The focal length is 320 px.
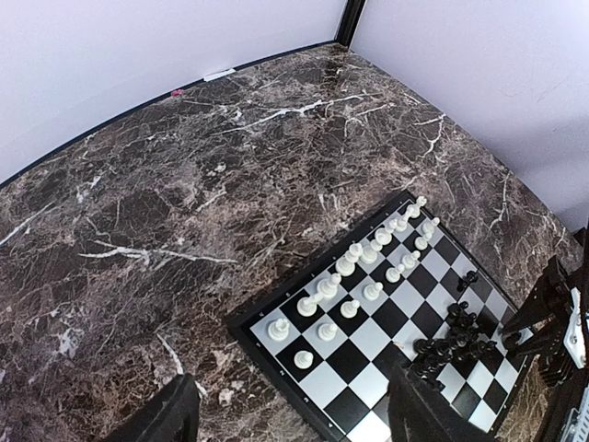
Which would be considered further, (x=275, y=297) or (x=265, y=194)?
(x=265, y=194)

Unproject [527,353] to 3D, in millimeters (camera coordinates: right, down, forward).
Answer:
(276, 149, 266)

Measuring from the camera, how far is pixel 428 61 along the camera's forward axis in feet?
1.927

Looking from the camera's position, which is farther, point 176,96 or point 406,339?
point 176,96

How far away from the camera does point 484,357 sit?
28.0 cm

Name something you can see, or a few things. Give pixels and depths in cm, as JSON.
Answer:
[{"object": "board", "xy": [368, 341], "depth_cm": 27.6}]

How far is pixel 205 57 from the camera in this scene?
475 mm

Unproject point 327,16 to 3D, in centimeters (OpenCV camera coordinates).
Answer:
(9.2, -46.4, 60.5)

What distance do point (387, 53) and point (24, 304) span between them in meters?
0.815

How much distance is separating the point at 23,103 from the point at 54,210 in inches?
6.03

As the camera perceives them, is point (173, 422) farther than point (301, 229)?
No

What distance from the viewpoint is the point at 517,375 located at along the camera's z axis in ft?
0.892

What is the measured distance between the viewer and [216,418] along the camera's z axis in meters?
0.232

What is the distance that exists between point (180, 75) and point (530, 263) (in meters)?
0.638

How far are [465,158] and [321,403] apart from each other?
0.464 m

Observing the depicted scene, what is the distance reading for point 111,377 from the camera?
0.230 metres

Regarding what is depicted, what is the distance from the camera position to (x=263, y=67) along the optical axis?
20.48 inches

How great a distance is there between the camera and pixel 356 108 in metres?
0.501
